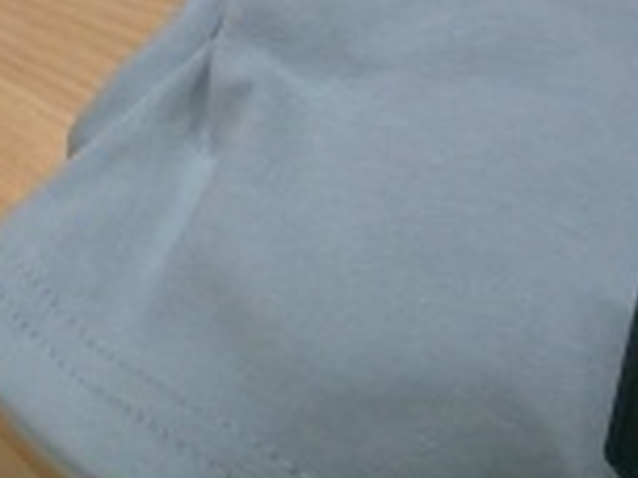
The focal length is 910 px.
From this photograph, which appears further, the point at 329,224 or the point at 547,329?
the point at 329,224

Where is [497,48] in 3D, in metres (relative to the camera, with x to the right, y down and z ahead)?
(0.027, -0.030, 0.154)

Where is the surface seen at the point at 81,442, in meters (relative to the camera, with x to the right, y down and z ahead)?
(-0.035, 0.030, 0.130)

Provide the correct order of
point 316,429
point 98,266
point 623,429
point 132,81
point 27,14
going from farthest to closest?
point 27,14 → point 132,81 → point 98,266 → point 316,429 → point 623,429

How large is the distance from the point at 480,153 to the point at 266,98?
35 millimetres

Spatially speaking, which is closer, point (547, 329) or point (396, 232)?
point (547, 329)

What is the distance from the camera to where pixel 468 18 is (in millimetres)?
157

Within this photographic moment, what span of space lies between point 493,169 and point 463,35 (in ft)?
0.094

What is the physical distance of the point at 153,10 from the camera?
0.227 m

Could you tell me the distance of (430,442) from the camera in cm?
11.8

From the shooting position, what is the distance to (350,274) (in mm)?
128

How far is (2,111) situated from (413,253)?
4.56 inches

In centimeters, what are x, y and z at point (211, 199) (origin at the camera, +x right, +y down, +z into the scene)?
(-1.7, -0.6, 14.3)

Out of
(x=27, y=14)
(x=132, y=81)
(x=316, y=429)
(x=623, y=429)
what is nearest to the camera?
(x=623, y=429)

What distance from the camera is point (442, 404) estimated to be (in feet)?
0.388

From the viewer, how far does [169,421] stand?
12.8 cm

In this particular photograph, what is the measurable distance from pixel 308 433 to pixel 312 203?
0.034 m

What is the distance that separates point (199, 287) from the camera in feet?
0.447

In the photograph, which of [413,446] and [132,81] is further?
[132,81]

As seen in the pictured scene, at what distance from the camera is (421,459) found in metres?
0.117

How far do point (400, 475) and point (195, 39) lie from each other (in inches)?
3.65

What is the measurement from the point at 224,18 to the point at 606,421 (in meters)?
0.095

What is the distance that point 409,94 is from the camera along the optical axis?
0.488ft
